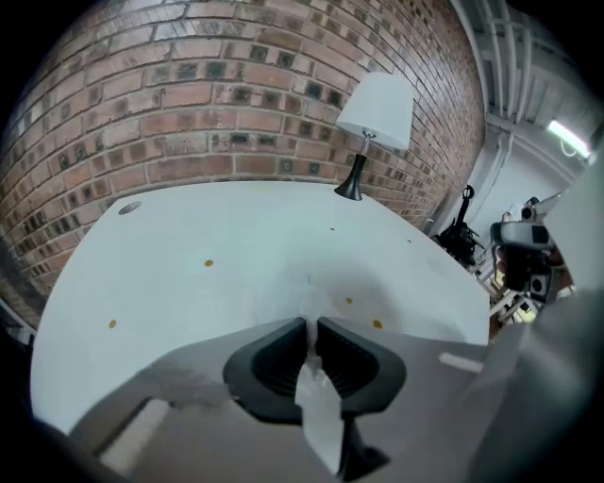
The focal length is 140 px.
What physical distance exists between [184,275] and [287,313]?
11.5cm

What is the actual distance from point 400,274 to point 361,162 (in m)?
0.34

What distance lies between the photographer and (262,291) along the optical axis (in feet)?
0.44

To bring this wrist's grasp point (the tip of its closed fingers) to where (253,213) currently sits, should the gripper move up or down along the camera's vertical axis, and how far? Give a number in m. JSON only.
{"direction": "up", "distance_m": 0.111}

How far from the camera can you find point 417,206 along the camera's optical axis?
102.6 cm

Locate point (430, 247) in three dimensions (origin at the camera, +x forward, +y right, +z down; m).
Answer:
(0.294, 0.312, 0.003)

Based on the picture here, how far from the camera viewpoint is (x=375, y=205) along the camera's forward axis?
1.424ft

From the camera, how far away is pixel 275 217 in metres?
0.24

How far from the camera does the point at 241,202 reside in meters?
0.27

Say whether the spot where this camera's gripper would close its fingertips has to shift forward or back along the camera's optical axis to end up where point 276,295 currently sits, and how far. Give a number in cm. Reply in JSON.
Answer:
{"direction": "forward", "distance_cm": 2.2}

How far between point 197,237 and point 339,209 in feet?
0.94

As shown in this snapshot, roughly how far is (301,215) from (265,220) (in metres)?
0.07

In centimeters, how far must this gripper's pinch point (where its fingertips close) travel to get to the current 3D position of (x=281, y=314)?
3.4

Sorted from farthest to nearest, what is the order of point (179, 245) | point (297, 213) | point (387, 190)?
1. point (387, 190)
2. point (297, 213)
3. point (179, 245)

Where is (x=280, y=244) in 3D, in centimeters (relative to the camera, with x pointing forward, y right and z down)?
(19.1, -3.5, -0.2)

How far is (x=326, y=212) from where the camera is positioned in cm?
29.9

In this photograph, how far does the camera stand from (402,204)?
0.88 m

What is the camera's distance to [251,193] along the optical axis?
0.30m

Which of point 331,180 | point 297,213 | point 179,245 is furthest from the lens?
point 331,180

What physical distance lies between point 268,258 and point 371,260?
147 millimetres

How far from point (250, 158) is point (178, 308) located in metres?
0.39

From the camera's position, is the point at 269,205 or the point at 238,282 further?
the point at 269,205

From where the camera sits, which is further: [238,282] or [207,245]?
[207,245]

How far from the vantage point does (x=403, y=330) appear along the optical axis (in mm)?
122

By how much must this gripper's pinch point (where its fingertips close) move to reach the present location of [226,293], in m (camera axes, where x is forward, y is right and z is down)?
(0.011, -0.084, -0.008)

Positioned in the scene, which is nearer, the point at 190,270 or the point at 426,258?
the point at 190,270

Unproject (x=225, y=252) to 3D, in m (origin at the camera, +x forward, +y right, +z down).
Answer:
(0.160, -0.099, 0.007)
